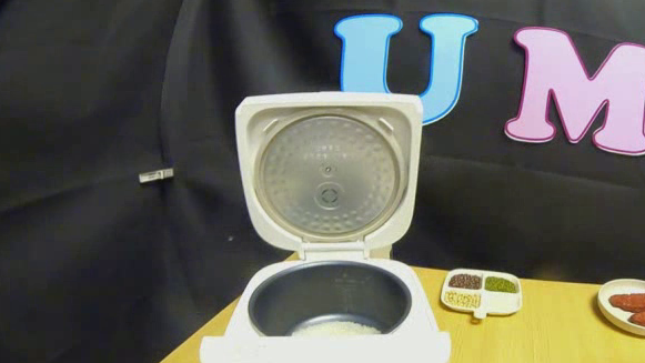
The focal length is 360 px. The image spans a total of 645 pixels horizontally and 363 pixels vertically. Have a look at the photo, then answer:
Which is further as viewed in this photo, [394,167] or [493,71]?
[493,71]

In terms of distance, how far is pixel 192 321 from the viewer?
0.998 meters

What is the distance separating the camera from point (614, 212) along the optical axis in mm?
597

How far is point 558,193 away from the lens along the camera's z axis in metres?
0.656

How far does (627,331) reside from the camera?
1.305 feet

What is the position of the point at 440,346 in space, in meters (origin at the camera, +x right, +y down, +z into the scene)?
(0.088, 0.155, 0.250)

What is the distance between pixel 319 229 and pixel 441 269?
1.464 ft

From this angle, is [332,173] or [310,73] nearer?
[332,173]

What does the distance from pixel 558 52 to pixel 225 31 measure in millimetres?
849

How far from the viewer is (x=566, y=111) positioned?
2.021 feet

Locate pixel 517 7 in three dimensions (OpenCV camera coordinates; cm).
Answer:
(37.9, -46.3, 61.8)

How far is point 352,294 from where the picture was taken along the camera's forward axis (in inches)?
19.83

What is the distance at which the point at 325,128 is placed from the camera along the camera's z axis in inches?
17.75

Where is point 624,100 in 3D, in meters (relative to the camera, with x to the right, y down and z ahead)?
(0.618, -0.233, 0.544)

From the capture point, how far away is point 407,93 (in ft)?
2.530

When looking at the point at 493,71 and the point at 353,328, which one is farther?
the point at 493,71

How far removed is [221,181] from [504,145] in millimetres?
746

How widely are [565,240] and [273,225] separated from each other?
2.120 ft

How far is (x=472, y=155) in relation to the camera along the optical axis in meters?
0.734

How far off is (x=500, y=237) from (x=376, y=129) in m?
0.502

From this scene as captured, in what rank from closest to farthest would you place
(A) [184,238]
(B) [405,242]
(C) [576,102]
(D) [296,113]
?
(D) [296,113] → (C) [576,102] → (B) [405,242] → (A) [184,238]

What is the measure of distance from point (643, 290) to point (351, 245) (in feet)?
2.084

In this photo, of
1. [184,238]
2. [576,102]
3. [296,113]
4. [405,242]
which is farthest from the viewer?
[184,238]
